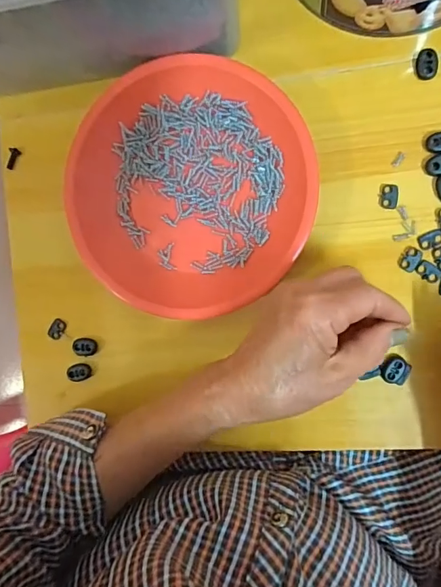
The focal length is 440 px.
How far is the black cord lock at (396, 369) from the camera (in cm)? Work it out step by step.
Opposite edges: (396, 353), (396, 385)
Physical span ≈ 2.4 cm
Span in pixels = 385 − 353 = 32 px
Distance from the camera = focal length × physical span / span in pixels = 440 × 2.4 / 32 = 33.0 cm
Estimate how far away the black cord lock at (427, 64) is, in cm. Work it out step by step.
Opposite edges: (426, 48), (426, 80)
Physical span ≈ 2.4 cm
Span in pixels = 80 − 48 = 32 px
Distance from the camera = focal length × physical span / span in pixels = 440 × 2.4 / 32 = 33.0 cm
